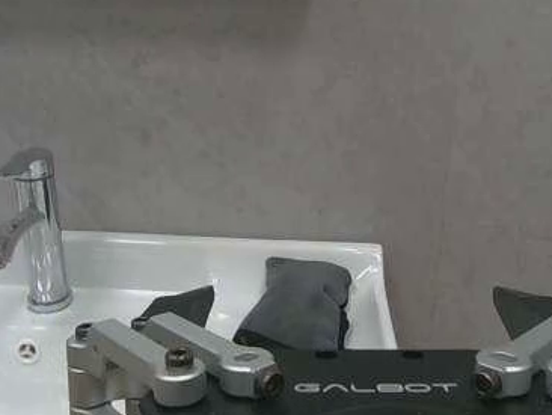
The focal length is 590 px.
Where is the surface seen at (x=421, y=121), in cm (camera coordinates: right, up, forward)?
(18.0, 10.6, 71.1)

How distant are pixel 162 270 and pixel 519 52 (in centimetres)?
51.9

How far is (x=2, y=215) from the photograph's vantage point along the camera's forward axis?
78.6 cm

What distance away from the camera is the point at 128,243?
2.496ft

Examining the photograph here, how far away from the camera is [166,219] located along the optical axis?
0.775 meters

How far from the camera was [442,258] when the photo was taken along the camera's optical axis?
0.770m

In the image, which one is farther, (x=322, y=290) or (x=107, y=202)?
(x=107, y=202)

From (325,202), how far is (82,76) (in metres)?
0.335

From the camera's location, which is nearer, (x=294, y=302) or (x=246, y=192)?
(x=294, y=302)

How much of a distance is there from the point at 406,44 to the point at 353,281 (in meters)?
0.293

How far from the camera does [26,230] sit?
66.8 cm

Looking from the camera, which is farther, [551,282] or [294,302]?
[551,282]

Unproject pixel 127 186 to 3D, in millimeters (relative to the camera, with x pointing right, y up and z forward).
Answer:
(-188, 28, 763)

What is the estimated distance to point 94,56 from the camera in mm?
711

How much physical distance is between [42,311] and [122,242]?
12.0 cm

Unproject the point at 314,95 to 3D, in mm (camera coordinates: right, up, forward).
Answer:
(47, 136, 710)

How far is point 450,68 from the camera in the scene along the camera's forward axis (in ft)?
2.256

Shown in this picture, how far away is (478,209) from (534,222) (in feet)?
0.253

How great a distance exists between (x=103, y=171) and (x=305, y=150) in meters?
0.256

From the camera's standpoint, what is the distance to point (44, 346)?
0.697 metres

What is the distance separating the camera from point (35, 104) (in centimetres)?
73.4
